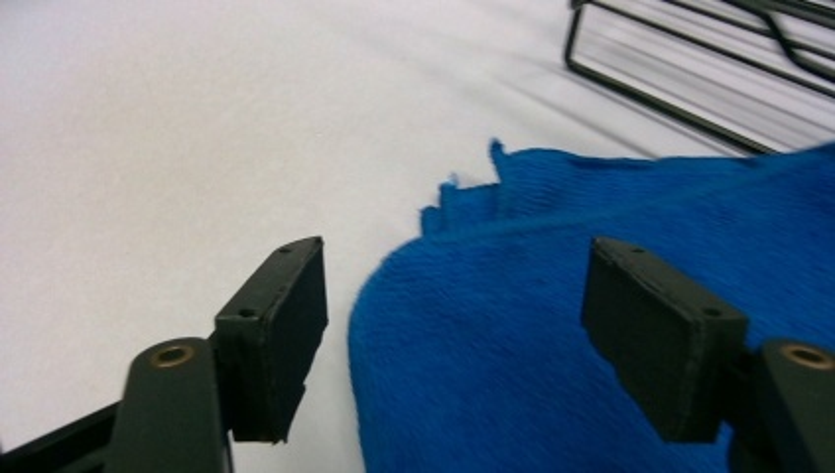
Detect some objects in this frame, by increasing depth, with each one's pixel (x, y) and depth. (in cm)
1. blue cloth: [469, 349], 12.0 cm
2. black wire rack: [749, 75], 19.1 cm

